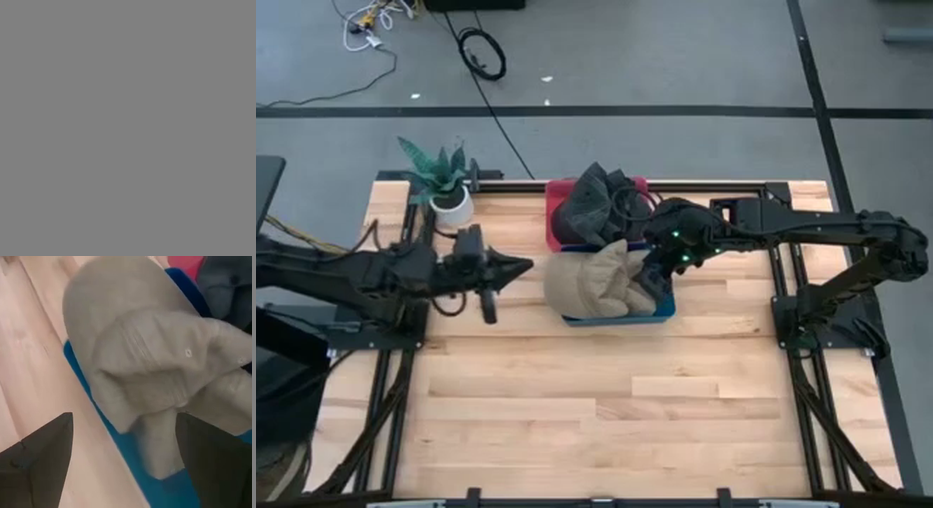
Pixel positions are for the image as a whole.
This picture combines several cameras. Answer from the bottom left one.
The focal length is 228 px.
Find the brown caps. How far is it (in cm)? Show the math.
Pixel: (163, 361)
Opposite edges: (90, 388), (220, 321)
Size in the image = sqrt((220 - 90)**2 + (388 - 321)**2) = 146 px
Real size ~ 14.5 cm
Depth = focal length * real size / size in the image = 228 * 14.5 / 146 = 22.6 cm
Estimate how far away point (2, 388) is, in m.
0.410
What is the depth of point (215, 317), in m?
0.222
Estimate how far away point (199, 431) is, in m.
0.085
